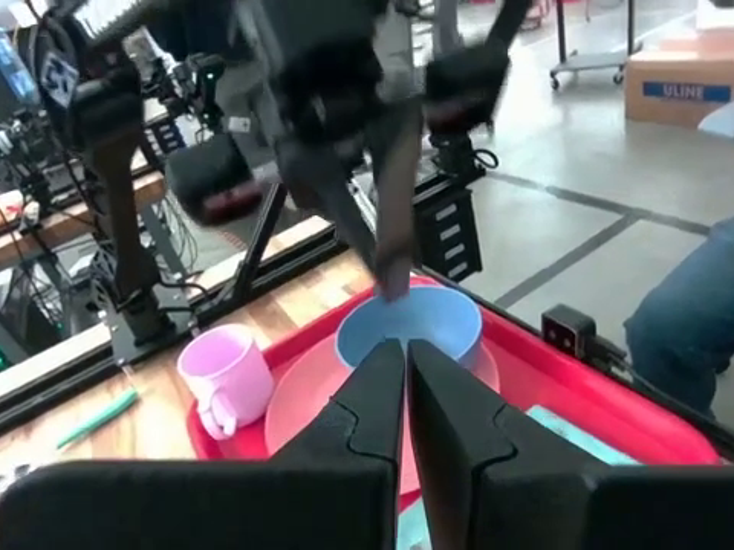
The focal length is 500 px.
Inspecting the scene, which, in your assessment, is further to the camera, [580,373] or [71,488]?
[580,373]

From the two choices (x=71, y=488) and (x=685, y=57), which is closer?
(x=71, y=488)

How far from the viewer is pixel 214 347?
0.566 meters

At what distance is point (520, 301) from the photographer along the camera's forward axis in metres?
1.879

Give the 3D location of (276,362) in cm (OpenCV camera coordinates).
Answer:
(-11.7, 11.3, 63.7)

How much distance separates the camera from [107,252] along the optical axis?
64.8 centimetres

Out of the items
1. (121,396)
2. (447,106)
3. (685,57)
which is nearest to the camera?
(447,106)

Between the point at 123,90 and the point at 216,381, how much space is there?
0.987 feet

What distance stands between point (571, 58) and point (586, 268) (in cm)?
233.1

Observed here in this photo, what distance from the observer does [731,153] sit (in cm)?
233.8

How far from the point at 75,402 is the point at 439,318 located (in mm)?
529

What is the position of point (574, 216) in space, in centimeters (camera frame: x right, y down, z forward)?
(94.4, -26.8, 226.0)

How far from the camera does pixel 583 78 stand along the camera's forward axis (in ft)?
12.294

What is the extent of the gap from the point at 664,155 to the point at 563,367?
8.224 feet

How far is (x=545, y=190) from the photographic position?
8.347 feet

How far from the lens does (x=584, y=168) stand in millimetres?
2607

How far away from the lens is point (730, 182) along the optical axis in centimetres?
214.8

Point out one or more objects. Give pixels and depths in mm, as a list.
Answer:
- pink mug (227, 375): 509 mm
